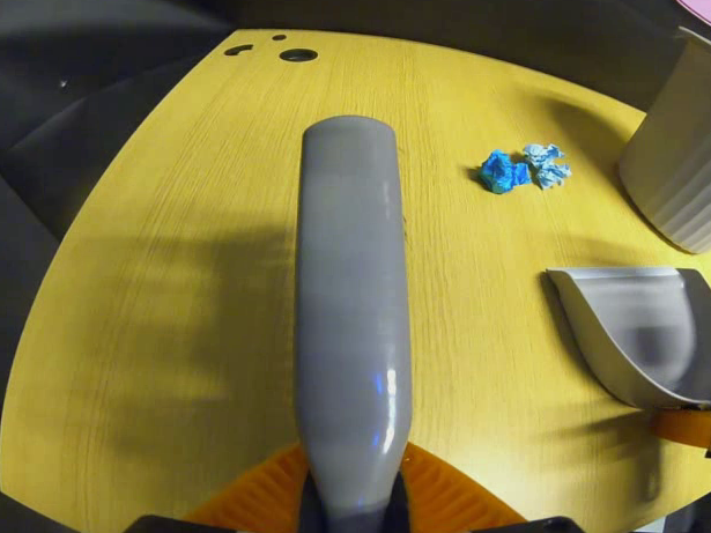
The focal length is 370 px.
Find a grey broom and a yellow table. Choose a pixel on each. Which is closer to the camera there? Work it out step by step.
Grey broom: at (350, 293), depth ≈ 11.1 cm
Yellow table: at (173, 317), depth ≈ 22.2 cm
Compare the depths: 11.1 < 22.2
Closer to the camera: grey broom
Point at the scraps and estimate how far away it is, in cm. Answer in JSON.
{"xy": [517, 174], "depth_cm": 30.2}
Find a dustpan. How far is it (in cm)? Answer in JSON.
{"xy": [647, 334], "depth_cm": 24.7}
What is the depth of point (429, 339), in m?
0.234
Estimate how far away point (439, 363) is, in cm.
22.6
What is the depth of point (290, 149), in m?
0.316
